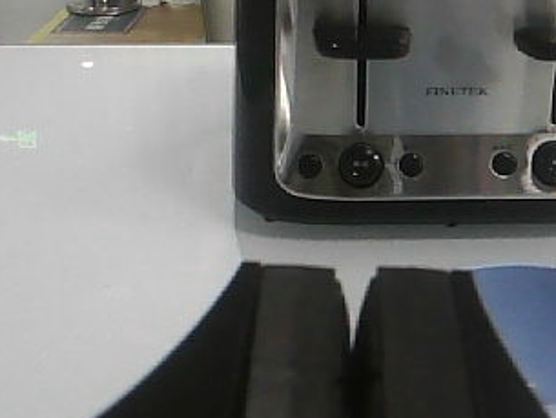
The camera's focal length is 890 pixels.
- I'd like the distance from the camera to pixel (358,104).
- 51.7 cm
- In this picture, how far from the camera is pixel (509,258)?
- 52.1 cm
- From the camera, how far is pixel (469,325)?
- 10.1 cm
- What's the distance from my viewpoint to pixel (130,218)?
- 58.5 cm
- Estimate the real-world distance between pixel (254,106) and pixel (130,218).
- 12.2 cm
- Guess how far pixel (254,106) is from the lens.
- 52.0 cm
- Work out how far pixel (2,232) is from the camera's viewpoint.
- 57.4 cm
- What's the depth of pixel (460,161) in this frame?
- 52.4 cm
